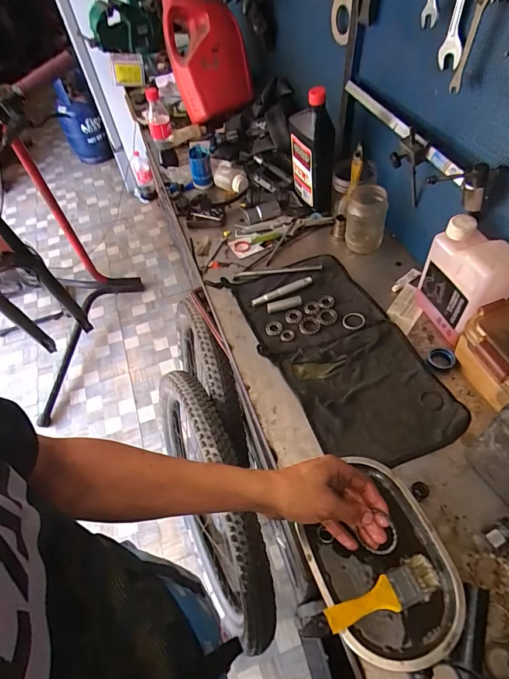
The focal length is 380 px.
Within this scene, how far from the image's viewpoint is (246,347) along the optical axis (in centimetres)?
68.1

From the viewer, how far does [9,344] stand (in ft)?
5.87

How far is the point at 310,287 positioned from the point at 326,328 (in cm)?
9.7

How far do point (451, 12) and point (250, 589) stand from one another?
95.8cm

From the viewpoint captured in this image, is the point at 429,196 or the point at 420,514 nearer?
the point at 420,514

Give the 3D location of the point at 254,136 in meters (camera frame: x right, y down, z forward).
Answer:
(0.001, -0.520, 0.984)

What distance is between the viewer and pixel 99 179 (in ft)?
8.05

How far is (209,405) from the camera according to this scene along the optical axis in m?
0.83

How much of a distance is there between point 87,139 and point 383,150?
89.87 inches

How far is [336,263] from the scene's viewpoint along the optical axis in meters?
0.77

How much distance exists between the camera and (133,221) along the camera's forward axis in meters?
2.21

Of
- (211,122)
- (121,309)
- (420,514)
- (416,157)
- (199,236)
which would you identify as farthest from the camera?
(121,309)

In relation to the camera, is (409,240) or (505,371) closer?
(505,371)

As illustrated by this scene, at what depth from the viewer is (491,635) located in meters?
0.42

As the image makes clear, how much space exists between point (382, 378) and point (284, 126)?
68.1cm

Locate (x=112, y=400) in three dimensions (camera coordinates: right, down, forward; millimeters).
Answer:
(-586, 252, 1589)

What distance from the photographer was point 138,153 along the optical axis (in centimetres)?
203.1

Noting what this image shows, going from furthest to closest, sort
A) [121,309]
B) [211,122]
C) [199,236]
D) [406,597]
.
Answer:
1. [121,309]
2. [211,122]
3. [199,236]
4. [406,597]

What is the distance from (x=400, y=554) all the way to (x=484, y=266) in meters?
0.39

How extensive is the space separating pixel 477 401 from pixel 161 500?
47.7 centimetres

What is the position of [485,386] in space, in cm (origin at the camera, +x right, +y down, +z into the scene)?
(34.0, 6.8, 56.5)

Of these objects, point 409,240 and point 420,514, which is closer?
point 420,514

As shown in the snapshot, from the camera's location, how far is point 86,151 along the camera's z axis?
2487 millimetres
